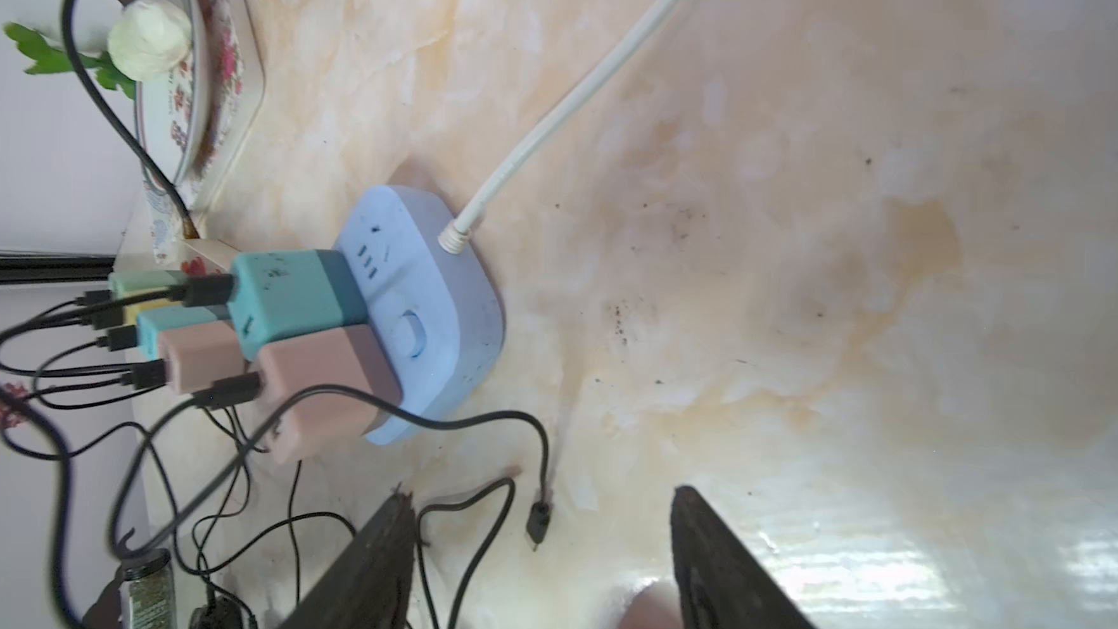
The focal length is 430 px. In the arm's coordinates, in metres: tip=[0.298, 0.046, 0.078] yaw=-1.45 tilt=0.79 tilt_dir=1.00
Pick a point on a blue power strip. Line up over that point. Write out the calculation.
Blue power strip: at (451, 315)
Going straight down, the gripper lands at: (666, 430)
Error right in the image ~ -0.075 m
Error up in the image ~ 0.035 m
Image right, in the arm's axes = (cos(yaw), sin(yaw)) = (cos(-1.45), sin(-1.45)) = (0.121, -0.993)
Image up, in the arm's axes = (-sin(yaw), cos(yaw)) = (0.993, 0.121)
Move = error right * image right + error up * image up = -0.075 * (0.121, -0.993) + 0.035 * (0.993, 0.121) = (0.026, 0.079) m
Target = tip + move = (0.298, 0.046) + (0.026, 0.079) = (0.324, 0.125) m
Distance to move = sqrt(0.026**2 + 0.079**2) = 0.083 m
Lined up already (within 0.02 m)? 0.083 >= 0.02, so no
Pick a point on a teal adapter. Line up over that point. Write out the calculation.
Teal adapter: at (293, 296)
Going straight down, the gripper lands at: (666, 430)
Error right in the image ~ -0.137 m
Error up in the image ~ 0.042 m
Image right, in the arm's axes = (cos(yaw), sin(yaw)) = (cos(-1.45), sin(-1.45)) = (0.121, -0.993)
Image up, in the arm's axes = (-sin(yaw), cos(yaw)) = (0.993, 0.121)
Move = error right * image right + error up * image up = -0.137 * (0.121, -0.993) + 0.042 * (0.993, 0.121) = (0.025, 0.141) m
Target = tip + move = (0.298, 0.046) + (0.025, 0.141) = (0.323, 0.187) m
Distance to move = sqrt(0.025**2 + 0.141**2) = 0.143 m
Lined up already (within 0.02 m)? 0.143 >= 0.02, so no
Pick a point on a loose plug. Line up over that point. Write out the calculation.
Loose plug: at (537, 524)
Going straight down, the gripper lands at: (666, 430)
Error right in the image ~ -0.054 m
Error up in the image ~ -0.048 m
Image right, in the arm's axes = (cos(yaw), sin(yaw)) = (cos(-1.45), sin(-1.45)) = (0.121, -0.993)
Image up, in the arm's axes = (-sin(yaw), cos(yaw)) = (0.993, 0.121)
Move = error right * image right + error up * image up = -0.054 * (0.121, -0.993) + (-0.048) * (0.993, 0.121) = (-0.054, 0.048) m
Target = tip + move = (0.298, 0.046) + (-0.054, 0.048) = (0.244, 0.094) m
Distance to move = sqrt((-0.054)**2 + 0.048**2) = 0.072 m
Lined up already (within 0.02 m)? 0.072 >= 0.02, so no
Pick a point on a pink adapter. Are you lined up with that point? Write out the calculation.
Pink adapter: at (341, 358)
Going straight down, the gripper lands at: (666, 430)
Error right in the image ~ -0.119 m
Error up in the image ~ 0.017 m
Image right, in the arm's axes = (cos(yaw), sin(yaw)) = (cos(-1.45), sin(-1.45)) = (0.121, -0.993)
Image up, in the arm's axes = (-sin(yaw), cos(yaw)) = (0.993, 0.121)
Move = error right * image right + error up * image up = -0.119 * (0.121, -0.993) + 0.017 * (0.993, 0.121) = (0.002, 0.120) m
Target = tip + move = (0.298, 0.046) + (0.002, 0.120) = (0.300, 0.166) m
Distance to move = sqrt(0.002**2 + 0.120**2) = 0.120 m
Lined up (within 0.02 m)? 0.120 >= 0.02, so no
